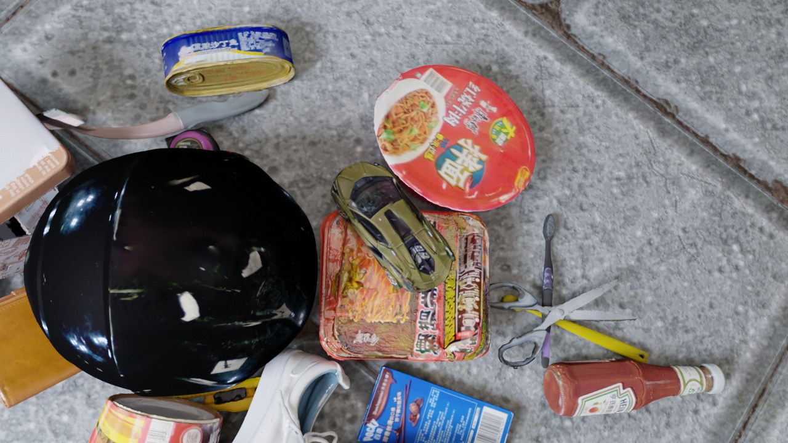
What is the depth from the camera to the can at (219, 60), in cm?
65.7
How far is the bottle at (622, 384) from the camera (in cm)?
64.9
